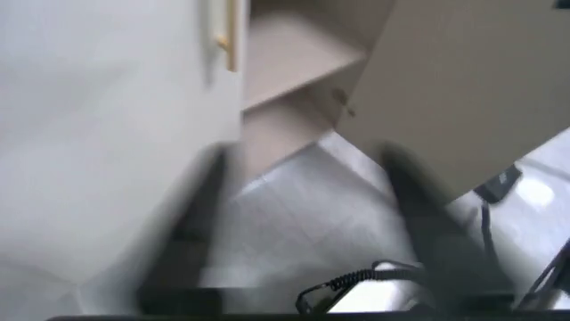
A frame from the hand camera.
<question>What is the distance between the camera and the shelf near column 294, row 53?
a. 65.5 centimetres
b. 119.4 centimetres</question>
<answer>a</answer>
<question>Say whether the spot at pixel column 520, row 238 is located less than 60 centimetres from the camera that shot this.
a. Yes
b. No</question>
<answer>b</answer>
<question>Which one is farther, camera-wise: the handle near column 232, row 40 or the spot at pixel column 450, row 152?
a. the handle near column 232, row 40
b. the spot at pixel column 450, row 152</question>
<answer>b</answer>
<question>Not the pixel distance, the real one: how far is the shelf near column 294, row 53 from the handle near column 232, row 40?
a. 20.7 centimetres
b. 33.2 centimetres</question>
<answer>b</answer>
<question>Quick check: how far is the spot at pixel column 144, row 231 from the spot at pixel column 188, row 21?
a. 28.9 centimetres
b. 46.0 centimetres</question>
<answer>b</answer>
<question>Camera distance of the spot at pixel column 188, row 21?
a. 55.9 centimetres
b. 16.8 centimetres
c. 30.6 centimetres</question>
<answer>c</answer>
